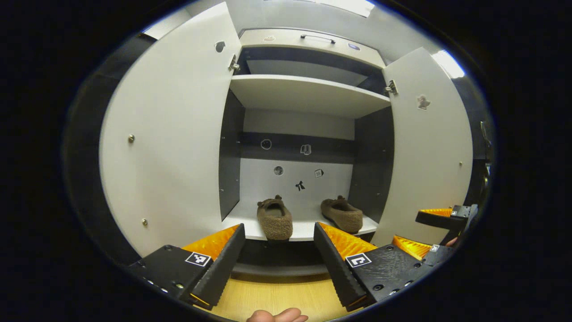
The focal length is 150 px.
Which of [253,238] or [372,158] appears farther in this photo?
[372,158]

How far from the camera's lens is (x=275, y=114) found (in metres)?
0.564

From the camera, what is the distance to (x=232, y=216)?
41.4 centimetres

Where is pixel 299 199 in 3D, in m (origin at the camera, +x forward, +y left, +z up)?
(0.589, -0.060, -0.175)

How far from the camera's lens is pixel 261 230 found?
0.350 metres

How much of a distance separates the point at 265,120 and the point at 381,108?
457 millimetres

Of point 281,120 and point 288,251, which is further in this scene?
point 281,120

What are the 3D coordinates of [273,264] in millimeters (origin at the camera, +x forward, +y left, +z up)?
(365, 41, -387)

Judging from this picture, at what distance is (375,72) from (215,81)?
0.553m

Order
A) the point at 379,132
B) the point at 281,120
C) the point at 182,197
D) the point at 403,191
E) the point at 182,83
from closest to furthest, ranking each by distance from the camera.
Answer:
the point at 182,83
the point at 182,197
the point at 403,191
the point at 379,132
the point at 281,120

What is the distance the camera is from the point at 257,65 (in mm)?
422

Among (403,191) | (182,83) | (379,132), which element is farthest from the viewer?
(379,132)

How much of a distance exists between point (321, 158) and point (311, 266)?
0.483 m

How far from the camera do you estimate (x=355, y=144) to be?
582 mm

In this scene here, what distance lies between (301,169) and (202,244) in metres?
0.516

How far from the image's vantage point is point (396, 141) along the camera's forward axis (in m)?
0.322

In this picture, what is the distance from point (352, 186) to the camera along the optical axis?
0.572 meters

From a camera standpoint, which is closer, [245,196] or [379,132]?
[379,132]

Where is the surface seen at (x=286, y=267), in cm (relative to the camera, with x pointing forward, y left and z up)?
(35.6, -0.2, -39.1)

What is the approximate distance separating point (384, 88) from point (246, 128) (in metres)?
0.560

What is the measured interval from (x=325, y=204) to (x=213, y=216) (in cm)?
34.0

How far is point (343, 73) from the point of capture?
432 millimetres

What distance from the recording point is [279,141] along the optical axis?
57.2cm
